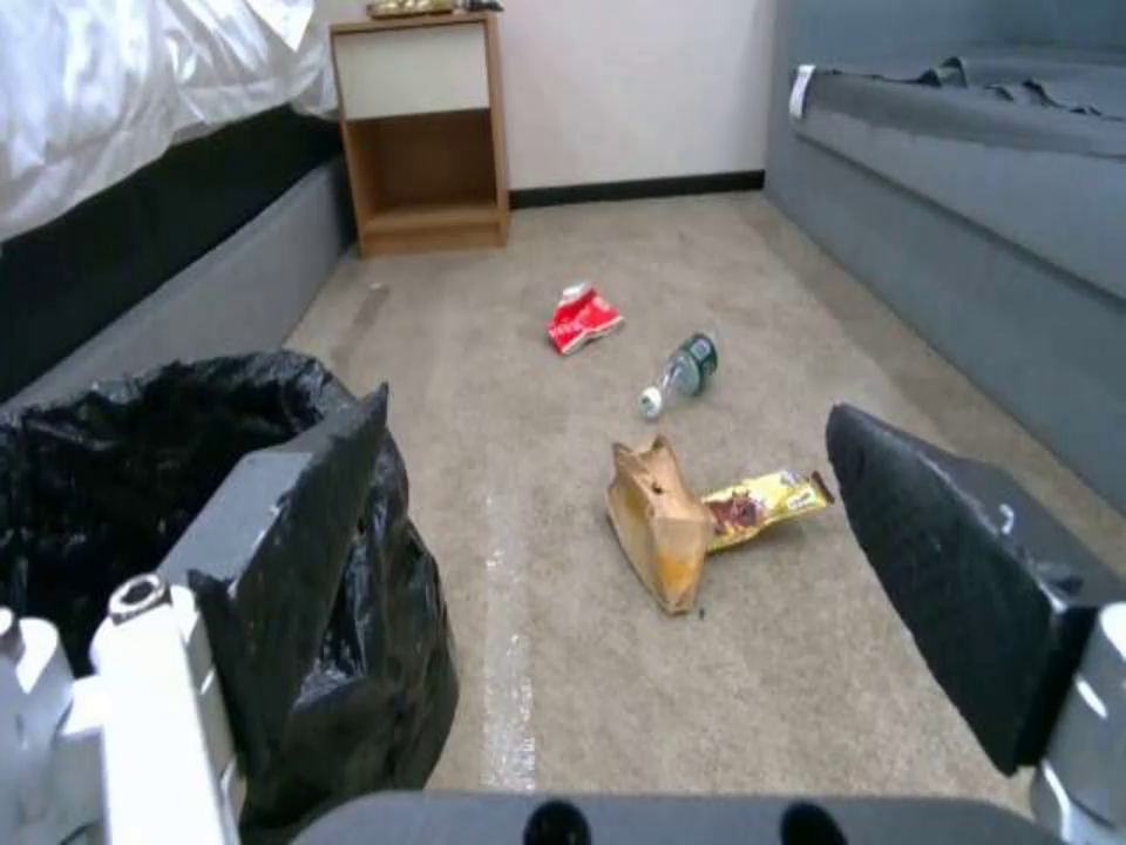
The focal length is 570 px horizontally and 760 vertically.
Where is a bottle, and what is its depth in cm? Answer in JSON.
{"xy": [693, 362], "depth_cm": 91.7}
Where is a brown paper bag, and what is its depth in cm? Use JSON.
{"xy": [663, 524], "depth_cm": 62.9}
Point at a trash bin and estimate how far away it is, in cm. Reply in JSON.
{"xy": [127, 502], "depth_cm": 40.3}
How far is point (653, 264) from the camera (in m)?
1.413
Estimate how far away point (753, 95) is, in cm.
176.9
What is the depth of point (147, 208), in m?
0.856
